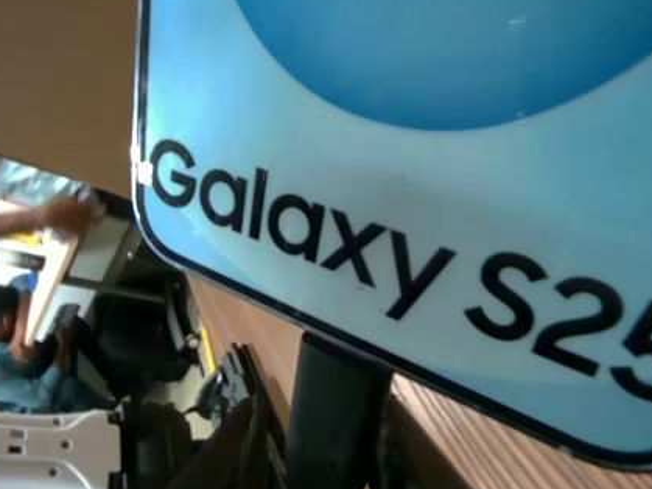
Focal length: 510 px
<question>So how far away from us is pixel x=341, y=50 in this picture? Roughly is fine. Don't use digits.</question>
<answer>Forty-nine millimetres</answer>
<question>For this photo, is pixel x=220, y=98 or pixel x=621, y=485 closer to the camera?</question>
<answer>Pixel x=220, y=98</answer>
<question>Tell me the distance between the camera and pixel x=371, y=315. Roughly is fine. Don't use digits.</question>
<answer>Fifty-five millimetres</answer>
